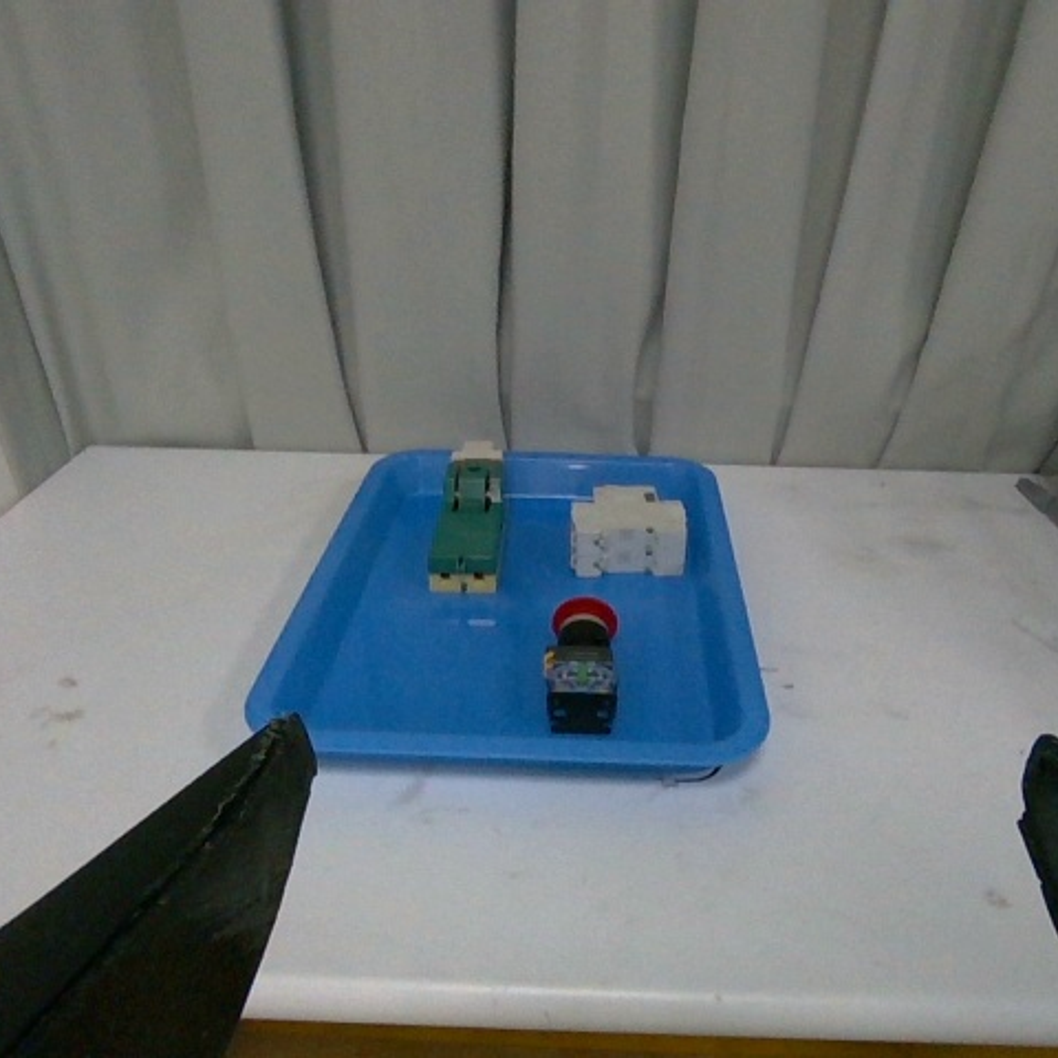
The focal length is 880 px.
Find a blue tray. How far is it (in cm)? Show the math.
Position in the image: (397, 660)
Opposite edges: (300, 597), (747, 623)
Size in pixels = sqrt((747 - 300)^2 + (623 - 597)^2) = 448 px
Physical size ≈ 26.2 cm
Distance = focal length * physical size / size in pixels = 880 * 26.2 / 448 = 51.5 cm
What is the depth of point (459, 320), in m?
0.677
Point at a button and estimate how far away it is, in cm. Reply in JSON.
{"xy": [583, 655], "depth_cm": 47.0}
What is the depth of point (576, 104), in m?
0.585
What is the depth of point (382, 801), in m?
0.435
